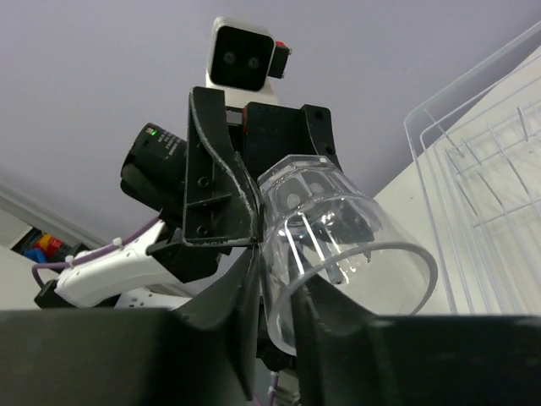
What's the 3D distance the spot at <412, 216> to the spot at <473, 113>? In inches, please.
8.8 in
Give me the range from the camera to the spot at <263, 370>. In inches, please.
24.8 in
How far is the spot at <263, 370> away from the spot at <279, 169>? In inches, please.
22.8 in
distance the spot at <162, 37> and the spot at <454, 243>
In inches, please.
22.0 in
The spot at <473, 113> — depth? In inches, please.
23.3 in
